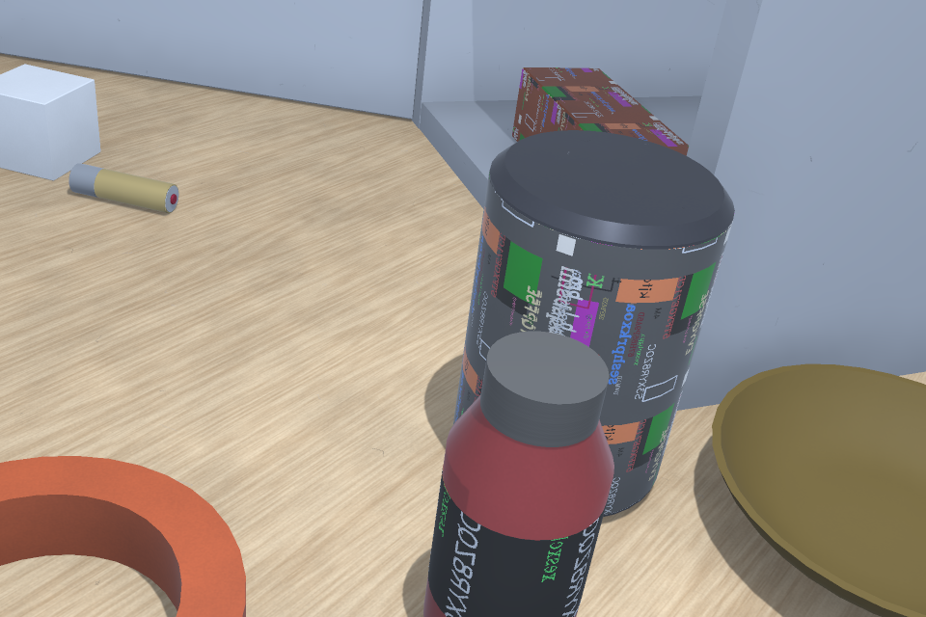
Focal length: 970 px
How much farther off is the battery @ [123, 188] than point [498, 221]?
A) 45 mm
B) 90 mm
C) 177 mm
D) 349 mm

C) 177 mm

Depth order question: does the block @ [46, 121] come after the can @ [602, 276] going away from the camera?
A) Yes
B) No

A) Yes

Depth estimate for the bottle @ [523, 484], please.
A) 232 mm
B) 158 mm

A) 232 mm

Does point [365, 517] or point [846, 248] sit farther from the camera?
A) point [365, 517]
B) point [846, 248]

B) point [846, 248]

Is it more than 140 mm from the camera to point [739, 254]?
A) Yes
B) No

A) Yes

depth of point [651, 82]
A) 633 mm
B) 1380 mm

A) 633 mm

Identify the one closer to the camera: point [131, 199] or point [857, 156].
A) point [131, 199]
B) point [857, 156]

B) point [857, 156]

